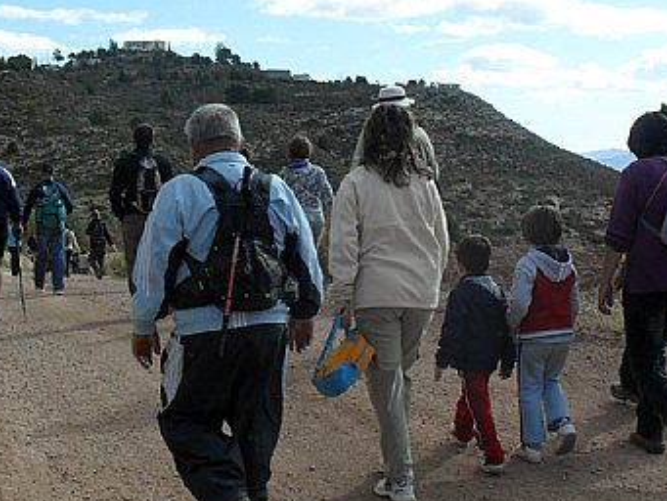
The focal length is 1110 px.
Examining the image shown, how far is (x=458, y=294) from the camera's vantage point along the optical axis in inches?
252

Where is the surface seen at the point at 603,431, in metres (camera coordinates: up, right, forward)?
(-1.17, 1.75, 7.08)

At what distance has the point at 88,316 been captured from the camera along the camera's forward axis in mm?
12328

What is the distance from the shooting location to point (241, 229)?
4896mm

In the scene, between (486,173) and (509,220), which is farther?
(486,173)

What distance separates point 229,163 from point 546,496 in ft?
8.00

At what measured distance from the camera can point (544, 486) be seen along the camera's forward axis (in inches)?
234

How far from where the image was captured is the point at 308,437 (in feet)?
22.9

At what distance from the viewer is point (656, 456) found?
6477 mm

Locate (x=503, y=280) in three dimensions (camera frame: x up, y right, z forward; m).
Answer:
(-0.40, 2.26, 14.60)

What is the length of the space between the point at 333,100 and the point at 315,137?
28.7 feet

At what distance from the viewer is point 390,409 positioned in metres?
5.66

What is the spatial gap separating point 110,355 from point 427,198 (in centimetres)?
487

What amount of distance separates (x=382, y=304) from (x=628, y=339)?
170 centimetres

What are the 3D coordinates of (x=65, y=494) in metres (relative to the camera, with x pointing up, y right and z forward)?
(-1.27, -1.39, 5.79)

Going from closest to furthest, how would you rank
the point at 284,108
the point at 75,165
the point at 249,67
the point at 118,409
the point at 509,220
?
1. the point at 118,409
2. the point at 509,220
3. the point at 75,165
4. the point at 284,108
5. the point at 249,67

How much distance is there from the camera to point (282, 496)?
19.1 feet

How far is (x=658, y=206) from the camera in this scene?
606 centimetres

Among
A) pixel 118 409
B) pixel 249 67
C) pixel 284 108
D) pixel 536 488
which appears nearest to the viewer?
pixel 536 488

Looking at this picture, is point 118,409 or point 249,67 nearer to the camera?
point 118,409

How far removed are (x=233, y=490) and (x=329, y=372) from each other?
0.90m

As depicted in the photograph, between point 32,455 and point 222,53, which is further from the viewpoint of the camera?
point 222,53

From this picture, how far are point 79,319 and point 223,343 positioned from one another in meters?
7.46
